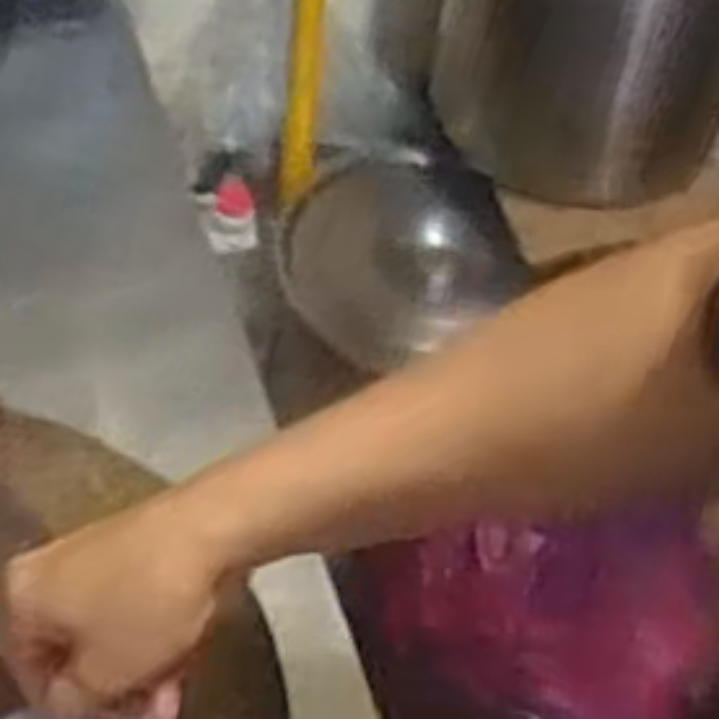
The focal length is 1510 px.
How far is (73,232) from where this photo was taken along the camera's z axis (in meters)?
1.065

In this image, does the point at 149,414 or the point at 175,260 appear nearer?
the point at 149,414

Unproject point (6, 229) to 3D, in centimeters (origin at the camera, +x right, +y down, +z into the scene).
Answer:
(-25.0, -9.2, 105.9)

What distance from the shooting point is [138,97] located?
1.133m

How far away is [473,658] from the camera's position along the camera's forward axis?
4.306 feet

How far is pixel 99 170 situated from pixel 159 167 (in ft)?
0.147

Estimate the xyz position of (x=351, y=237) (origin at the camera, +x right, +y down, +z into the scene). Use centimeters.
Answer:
(-0.9, -13.2, 163.0)

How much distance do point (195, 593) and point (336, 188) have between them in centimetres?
108.8

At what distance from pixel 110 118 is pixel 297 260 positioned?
521mm

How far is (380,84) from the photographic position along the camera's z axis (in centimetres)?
175.6

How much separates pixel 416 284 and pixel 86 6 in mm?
545

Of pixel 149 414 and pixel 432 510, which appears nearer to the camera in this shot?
pixel 432 510

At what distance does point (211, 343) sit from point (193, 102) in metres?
0.753

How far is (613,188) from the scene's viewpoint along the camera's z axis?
161.0 centimetres

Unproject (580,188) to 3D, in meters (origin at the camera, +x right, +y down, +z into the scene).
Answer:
(0.231, -0.180, 1.592)

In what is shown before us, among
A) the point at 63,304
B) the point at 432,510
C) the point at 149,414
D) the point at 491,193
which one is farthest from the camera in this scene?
the point at 491,193

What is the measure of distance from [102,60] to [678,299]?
28.11 inches

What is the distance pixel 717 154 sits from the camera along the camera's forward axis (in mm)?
1659

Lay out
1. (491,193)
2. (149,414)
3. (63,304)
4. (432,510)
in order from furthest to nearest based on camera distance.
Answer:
(491,193) > (63,304) > (149,414) > (432,510)

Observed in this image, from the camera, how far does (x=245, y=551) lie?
1.959ft

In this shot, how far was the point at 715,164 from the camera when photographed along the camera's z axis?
5.454 feet

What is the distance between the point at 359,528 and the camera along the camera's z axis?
1.969ft

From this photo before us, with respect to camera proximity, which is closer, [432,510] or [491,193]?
[432,510]
